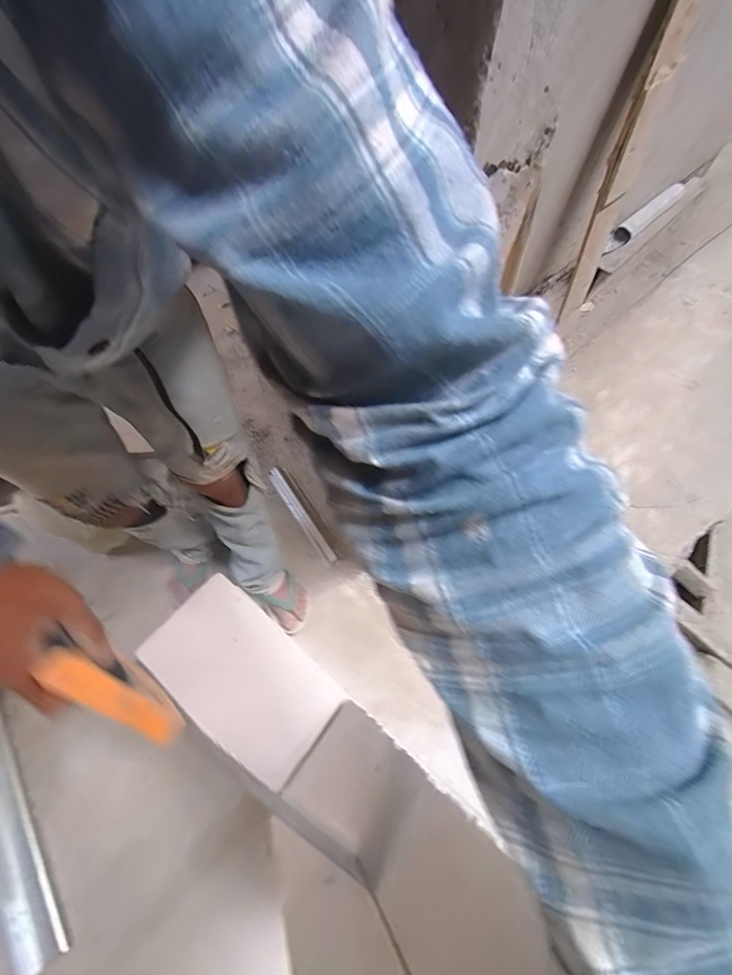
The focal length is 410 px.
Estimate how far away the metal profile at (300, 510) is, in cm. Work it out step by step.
Endpoints: (272, 468), (336, 562)
Actual size ~ 32.5 cm
Apparent size = sqrt((336 - 272)**2 + (562 - 468)**2) = 114 px
Distance from the camera = focal length * actual size / apparent size = 410 * 32.5 / 114 = 116.9 cm
